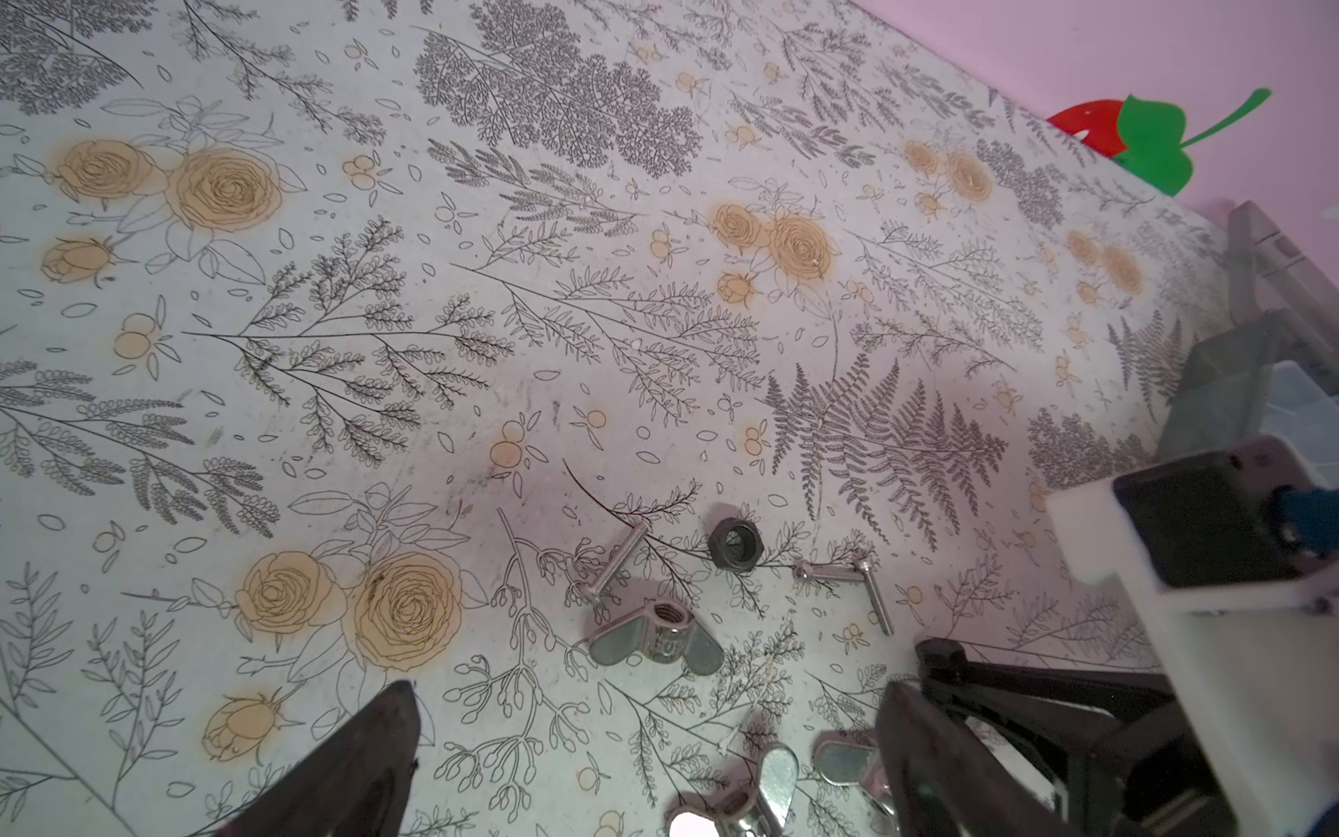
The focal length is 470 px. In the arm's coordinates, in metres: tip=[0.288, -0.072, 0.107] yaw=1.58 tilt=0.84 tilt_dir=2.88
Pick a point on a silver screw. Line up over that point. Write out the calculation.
Silver screw: at (588, 591)
Where the gripper would land: (584, 655)
Offset right in the image ≈ -0.001 m
Offset up in the image ≈ 0.023 m
Image right, in the arm's axes = (cos(yaw), sin(yaw)) = (cos(1.58), sin(1.58)) = (-0.009, 1.000)
Image up, in the arm's axes = (-sin(yaw), cos(yaw)) = (-1.000, -0.009)
Move = offset right × image right + offset up × image up = -0.001 × (-0.009, 1.000) + 0.023 × (-1.000, -0.009) = (-0.023, -0.001) m
New position = tip + move = (0.288, -0.072) + (-0.023, -0.001) = (0.265, -0.073) m
Distance to move = √((-0.023)² + (-0.001)²) = 0.023 m
Lined up already (within 0.02 m)? 0.023 ≥ 0.02, so no
